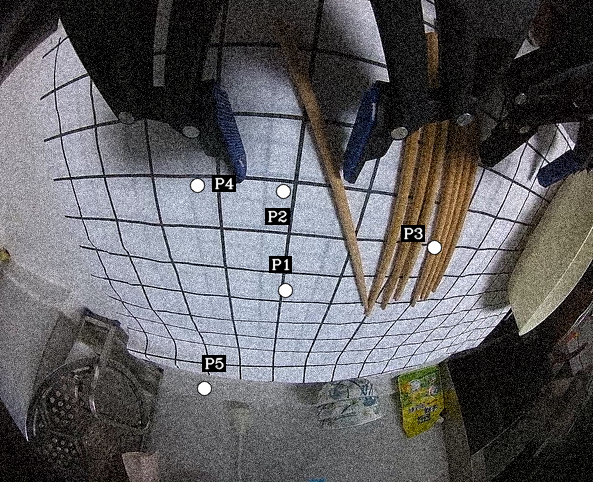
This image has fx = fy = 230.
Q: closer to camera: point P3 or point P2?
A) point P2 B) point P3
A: A) point P2
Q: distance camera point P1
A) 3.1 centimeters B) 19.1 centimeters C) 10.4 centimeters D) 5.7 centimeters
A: B) 19.1 centimeters
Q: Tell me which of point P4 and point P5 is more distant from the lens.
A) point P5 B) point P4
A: A) point P5
